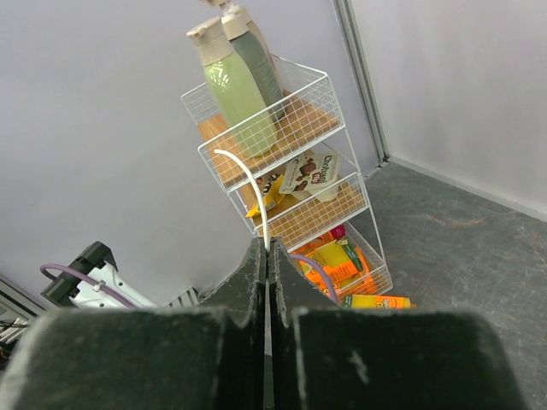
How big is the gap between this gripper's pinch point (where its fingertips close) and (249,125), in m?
0.330

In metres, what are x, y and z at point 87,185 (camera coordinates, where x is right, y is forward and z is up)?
(-0.402, 0.724, 0.043)

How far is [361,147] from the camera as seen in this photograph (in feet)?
3.387

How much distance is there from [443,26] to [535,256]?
18.94 inches

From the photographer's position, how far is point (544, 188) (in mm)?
672

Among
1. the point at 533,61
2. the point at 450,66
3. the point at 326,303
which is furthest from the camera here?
the point at 450,66

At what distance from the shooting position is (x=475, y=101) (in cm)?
68.7

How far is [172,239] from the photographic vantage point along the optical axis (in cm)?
86.9

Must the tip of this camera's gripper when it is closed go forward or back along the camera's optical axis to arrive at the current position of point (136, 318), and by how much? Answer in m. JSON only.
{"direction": "back", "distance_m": 0.115}

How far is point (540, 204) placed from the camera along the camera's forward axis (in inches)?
27.51

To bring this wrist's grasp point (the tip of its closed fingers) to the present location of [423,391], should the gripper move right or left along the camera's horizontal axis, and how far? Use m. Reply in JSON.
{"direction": "right", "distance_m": 0.016}

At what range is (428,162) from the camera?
92.7 centimetres

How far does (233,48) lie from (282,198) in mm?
288

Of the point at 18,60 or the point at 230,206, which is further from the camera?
the point at 230,206

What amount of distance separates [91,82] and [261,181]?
1.279ft

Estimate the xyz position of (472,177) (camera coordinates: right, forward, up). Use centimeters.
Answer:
(49.6, 82.0, 7.0)

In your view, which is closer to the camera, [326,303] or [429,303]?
[326,303]

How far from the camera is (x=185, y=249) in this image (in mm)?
900

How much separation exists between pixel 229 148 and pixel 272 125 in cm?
9.7

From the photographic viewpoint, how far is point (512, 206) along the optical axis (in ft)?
2.411

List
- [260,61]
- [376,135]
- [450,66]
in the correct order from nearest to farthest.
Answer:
[260,61] → [450,66] → [376,135]

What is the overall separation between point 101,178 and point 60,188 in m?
0.082

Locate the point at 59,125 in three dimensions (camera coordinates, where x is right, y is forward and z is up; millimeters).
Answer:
(-422, 656, 158)

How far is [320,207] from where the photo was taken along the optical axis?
600mm

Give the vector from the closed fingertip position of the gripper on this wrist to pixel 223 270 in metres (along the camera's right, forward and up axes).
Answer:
(-0.141, 0.835, -0.173)

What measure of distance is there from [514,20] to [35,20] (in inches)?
31.94
